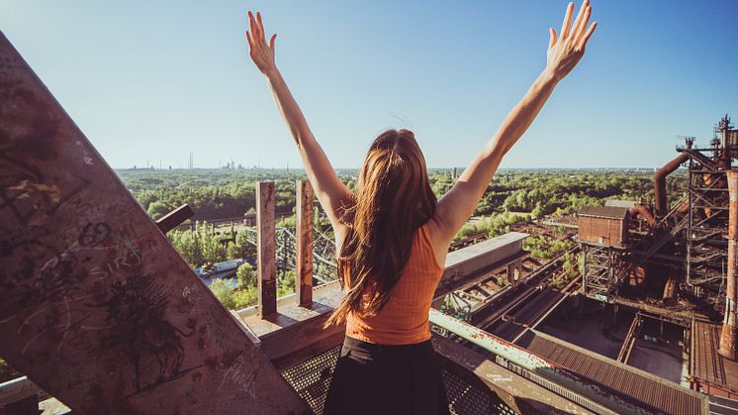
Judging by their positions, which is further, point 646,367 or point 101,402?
point 646,367

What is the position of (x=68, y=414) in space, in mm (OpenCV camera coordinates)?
(-1103, 760, 1240)

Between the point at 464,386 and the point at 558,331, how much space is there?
66.7 ft

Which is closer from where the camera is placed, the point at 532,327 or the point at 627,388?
the point at 627,388

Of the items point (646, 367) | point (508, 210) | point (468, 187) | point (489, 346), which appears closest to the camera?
point (468, 187)

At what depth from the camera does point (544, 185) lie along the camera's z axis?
7194 centimetres

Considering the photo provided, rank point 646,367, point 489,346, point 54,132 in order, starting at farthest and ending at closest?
point 646,367, point 489,346, point 54,132

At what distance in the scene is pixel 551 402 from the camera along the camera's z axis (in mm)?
1535

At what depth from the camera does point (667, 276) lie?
20.7 m

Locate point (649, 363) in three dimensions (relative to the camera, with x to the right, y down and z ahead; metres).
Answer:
(12.84, 7.16, 15.45)

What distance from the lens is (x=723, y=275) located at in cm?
1634

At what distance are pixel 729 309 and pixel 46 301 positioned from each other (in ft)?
67.3

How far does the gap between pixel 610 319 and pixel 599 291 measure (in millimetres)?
1590

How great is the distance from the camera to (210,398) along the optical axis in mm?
1035

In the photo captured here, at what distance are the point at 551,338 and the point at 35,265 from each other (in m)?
16.5

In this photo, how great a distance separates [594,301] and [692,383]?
8.06 m

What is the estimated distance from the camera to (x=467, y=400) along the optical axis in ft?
5.86

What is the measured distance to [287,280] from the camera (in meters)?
19.2

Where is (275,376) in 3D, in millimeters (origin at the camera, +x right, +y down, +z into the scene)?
(-326, 591, 1179)

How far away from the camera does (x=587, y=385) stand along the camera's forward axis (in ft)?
4.69

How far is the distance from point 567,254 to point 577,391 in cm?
2807

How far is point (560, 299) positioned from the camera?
62.7 feet

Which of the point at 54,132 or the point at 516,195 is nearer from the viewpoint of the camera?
the point at 54,132
